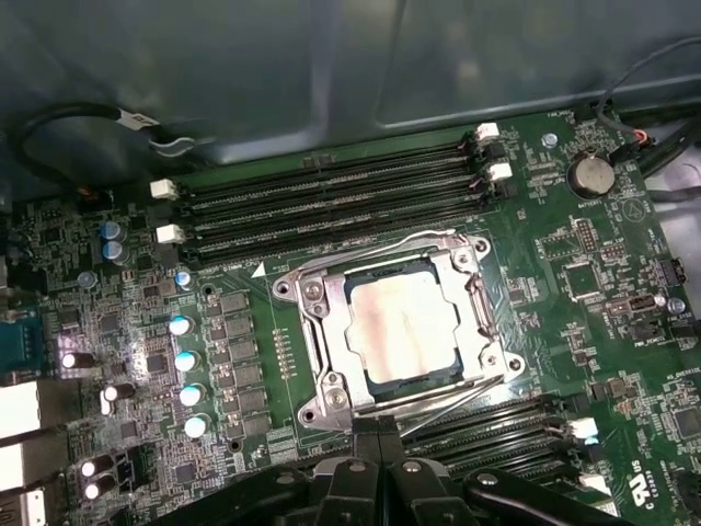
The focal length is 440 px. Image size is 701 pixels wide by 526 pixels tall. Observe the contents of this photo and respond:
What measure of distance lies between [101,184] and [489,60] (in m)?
0.176

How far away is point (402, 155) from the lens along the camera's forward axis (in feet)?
0.684

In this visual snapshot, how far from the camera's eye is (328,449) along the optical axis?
7.11 inches

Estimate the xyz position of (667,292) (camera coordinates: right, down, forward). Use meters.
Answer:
(0.156, 0.012, 0.210)

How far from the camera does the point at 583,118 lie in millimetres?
225

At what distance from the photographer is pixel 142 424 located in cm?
17.7

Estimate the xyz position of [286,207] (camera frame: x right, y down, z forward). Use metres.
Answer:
(-0.029, -0.028, 0.201)

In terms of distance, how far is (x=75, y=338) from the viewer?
18.2 centimetres

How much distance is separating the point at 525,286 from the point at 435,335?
0.053 meters

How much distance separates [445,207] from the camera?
20.5cm

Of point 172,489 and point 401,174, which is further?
point 401,174

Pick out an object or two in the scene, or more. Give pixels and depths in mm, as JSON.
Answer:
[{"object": "shiny cpu cover", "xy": [325, 343], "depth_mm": 186}]

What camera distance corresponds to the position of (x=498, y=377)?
0.191 meters

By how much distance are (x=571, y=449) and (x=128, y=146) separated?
21.9 centimetres

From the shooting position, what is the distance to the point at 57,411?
16.0cm

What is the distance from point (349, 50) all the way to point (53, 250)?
0.152 m

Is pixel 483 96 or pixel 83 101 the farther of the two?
pixel 483 96

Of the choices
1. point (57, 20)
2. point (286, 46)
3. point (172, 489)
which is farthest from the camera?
point (172, 489)
